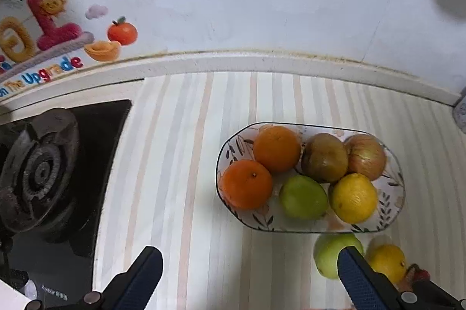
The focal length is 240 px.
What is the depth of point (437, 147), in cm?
36.2
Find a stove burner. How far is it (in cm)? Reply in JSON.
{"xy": [48, 161], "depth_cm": 32.2}
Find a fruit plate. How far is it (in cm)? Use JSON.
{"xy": [269, 218], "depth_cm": 30.0}
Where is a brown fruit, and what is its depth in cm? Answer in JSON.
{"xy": [324, 155], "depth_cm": 27.8}
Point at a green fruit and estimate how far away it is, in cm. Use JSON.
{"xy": [303, 199], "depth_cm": 26.6}
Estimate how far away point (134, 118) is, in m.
0.376
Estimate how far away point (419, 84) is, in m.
0.379
